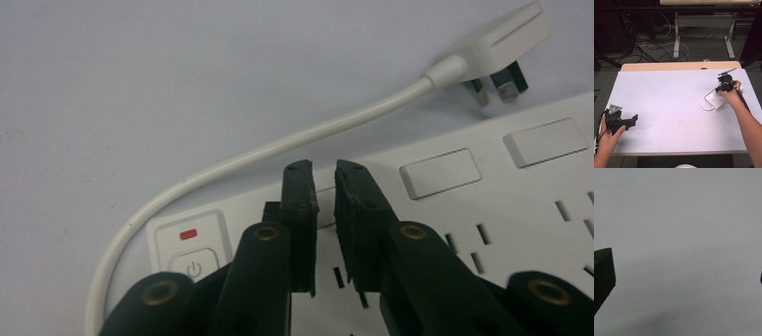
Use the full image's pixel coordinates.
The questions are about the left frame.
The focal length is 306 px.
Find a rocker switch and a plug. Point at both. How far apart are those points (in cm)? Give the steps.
Rocker switch: pixel (440, 173), depth ≈ 12.0 cm
Plug: pixel (493, 48), depth ≈ 12.2 cm
Offset across the image ≈ 5.5 cm
Depth offset = 12.2 - 12.0 = 0.2 cm
Distance = sqrt(offset across the image^2 + depth offset^2) = sqrt(5.5^2 + 0.2^2) = 5.5 cm
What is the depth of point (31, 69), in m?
0.180
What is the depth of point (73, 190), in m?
0.157
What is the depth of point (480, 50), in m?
0.124
